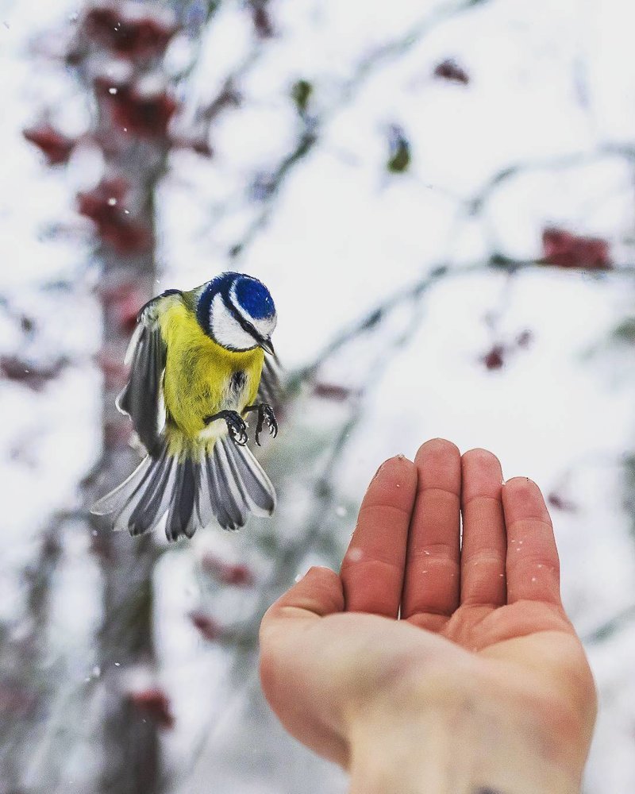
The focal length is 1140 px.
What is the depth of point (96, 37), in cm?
56.8
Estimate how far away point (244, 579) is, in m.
0.586
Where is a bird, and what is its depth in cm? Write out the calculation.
Position in the image: (198, 408)
Edges: (174, 539), (226, 272)
Apparent span = sqrt((226 - 174)^2 + (539 - 272)^2) = 272 px
Actual span ≈ 10.5 cm
Depth = focal length * actual span / apparent span = 1140 * 10.5 / 272 = 44.0 cm
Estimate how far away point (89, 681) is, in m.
0.574
